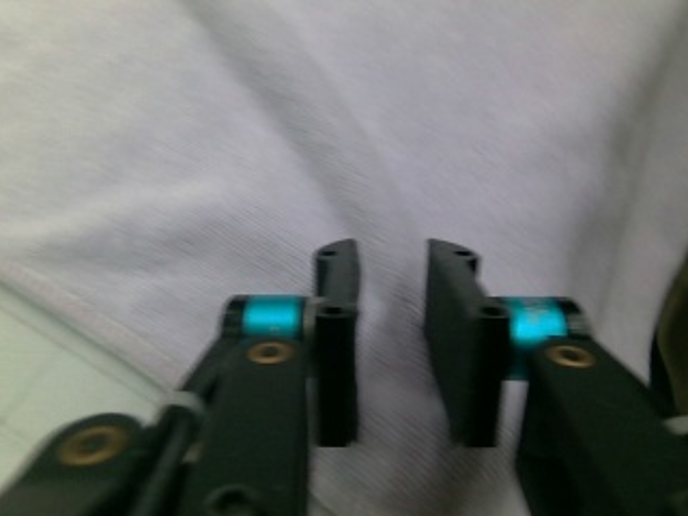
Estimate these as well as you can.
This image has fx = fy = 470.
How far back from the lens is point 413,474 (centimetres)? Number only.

8.9

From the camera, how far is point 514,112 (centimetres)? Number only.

15.8

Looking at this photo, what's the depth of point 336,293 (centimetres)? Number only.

8.2

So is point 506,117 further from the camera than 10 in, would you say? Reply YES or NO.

NO

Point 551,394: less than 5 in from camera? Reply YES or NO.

YES

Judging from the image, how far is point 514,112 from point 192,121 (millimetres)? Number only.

108

